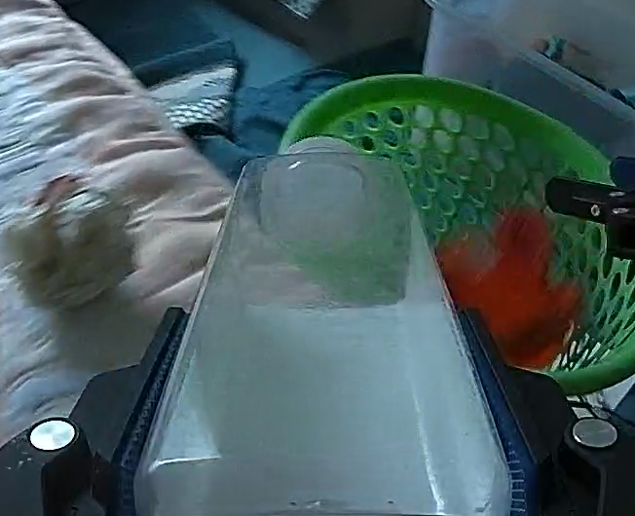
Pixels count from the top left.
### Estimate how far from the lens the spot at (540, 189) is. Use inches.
Around 18.2 in.

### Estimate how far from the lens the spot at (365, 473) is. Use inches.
Around 3.3 in.

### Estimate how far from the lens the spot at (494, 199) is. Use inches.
Around 19.3 in.

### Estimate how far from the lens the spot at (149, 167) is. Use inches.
Around 13.1 in.

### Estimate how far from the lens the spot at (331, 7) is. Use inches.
Around 37.4 in.

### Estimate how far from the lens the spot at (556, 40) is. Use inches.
Around 29.9 in.

